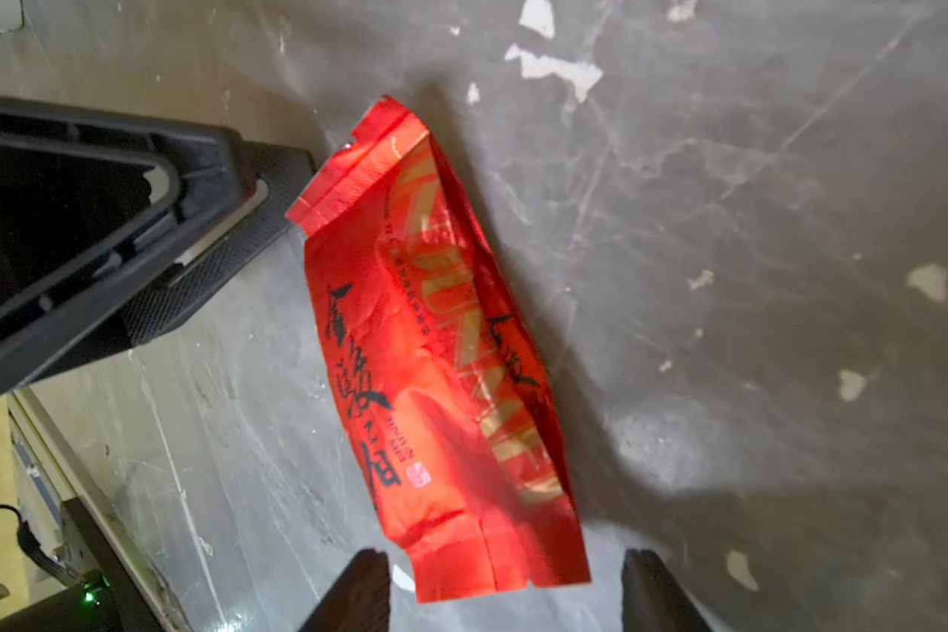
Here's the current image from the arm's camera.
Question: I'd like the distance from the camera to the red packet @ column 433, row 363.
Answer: Approximately 11.3 cm

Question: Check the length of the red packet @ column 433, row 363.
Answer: Approximately 10.5 cm

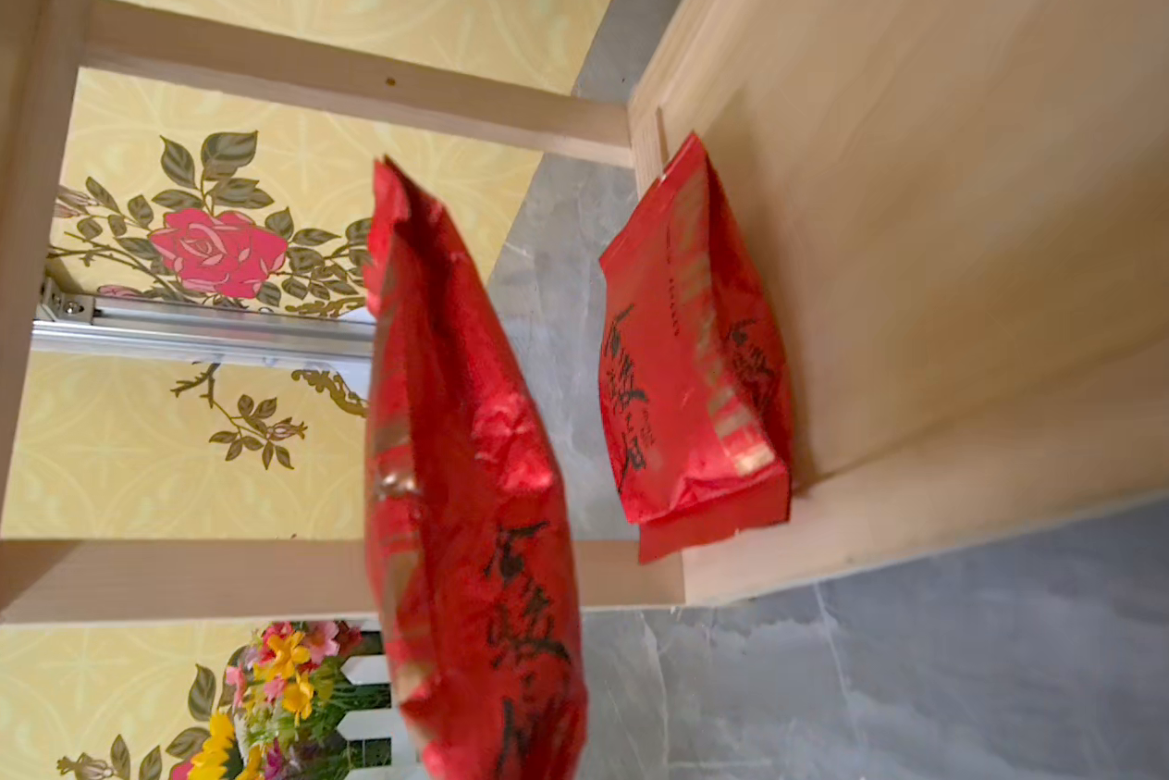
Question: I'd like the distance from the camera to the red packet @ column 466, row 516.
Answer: Approximately 9.3 cm

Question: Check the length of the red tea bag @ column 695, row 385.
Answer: Approximately 10.3 cm

